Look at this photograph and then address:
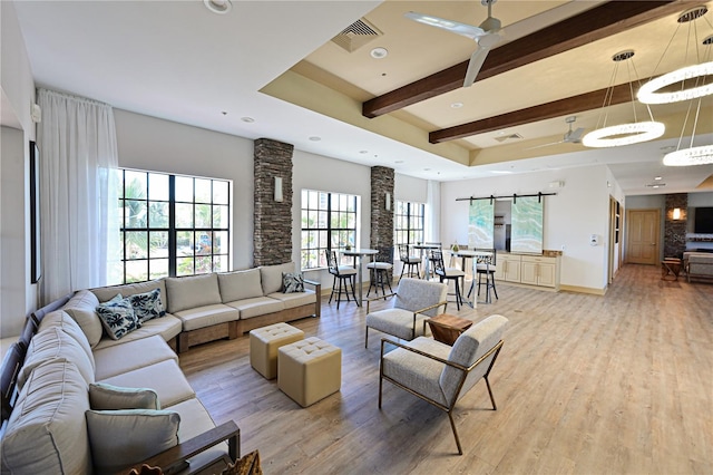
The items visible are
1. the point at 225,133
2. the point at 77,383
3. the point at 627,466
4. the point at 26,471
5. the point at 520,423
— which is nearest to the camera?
the point at 26,471

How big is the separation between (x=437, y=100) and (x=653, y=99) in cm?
239

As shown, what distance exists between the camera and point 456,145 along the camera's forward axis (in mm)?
6777

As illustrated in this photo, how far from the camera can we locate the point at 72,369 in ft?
5.20

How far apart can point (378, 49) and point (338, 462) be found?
362 cm

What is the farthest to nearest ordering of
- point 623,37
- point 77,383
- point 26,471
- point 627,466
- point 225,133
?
1. point 225,133
2. point 623,37
3. point 627,466
4. point 77,383
5. point 26,471

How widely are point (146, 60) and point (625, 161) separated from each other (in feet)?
27.4

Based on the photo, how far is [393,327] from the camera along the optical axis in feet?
11.2

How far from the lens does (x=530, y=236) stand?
7.82 meters

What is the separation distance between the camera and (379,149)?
5.72 m

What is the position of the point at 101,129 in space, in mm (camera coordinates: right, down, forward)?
(-3153, -1332, 3654)

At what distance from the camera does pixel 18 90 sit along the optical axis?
2203 millimetres

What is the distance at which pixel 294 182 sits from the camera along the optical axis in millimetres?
5930

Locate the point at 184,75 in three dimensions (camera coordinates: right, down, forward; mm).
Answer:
(-1698, -1599, 2910)

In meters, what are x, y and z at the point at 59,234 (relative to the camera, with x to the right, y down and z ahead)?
(-3.42, -0.03, 3.40)

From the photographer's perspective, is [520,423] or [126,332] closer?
[520,423]

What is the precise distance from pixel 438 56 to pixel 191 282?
13.8 feet

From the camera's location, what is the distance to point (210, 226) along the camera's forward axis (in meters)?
4.93

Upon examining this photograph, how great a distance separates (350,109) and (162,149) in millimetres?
2789

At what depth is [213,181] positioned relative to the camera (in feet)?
16.3

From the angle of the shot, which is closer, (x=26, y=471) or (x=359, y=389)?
(x=26, y=471)

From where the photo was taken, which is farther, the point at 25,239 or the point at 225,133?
the point at 225,133

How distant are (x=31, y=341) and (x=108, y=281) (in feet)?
6.81
